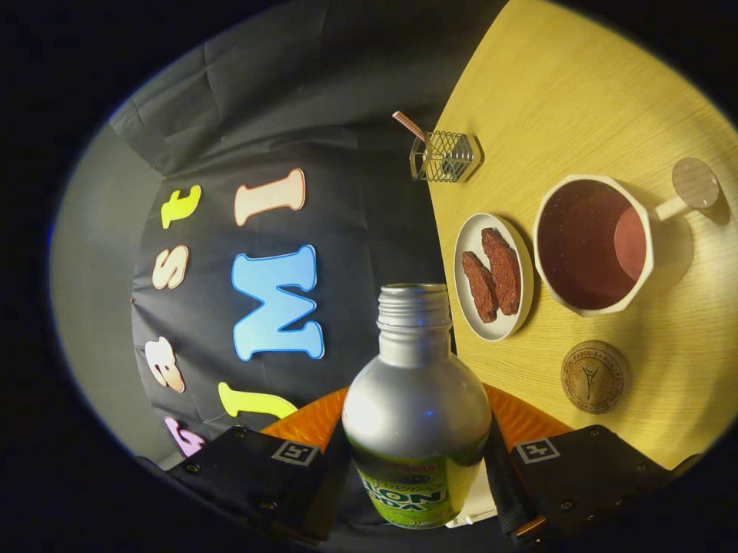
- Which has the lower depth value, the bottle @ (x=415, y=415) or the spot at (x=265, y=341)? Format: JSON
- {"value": "bottle @ (x=415, y=415)"}
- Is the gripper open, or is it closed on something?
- Closed on a bottle
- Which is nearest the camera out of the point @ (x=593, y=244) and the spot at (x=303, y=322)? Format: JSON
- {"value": "point @ (x=593, y=244)"}
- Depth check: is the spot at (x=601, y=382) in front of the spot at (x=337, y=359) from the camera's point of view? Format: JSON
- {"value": true}
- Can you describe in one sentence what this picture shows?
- A gripper holds a silver and green metal bottle near a wooden table with a pot of dark red liquid, a dish of reddish-brown food, a round cork-like disc and a wire holder, with colourful letters on a black sheet behind.
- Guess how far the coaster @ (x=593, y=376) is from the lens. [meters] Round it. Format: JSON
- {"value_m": 0.14}
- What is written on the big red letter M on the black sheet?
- The M is blue, with no writing on it
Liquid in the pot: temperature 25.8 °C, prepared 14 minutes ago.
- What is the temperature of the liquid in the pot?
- The liquid in the pot is at 25.8 °C.
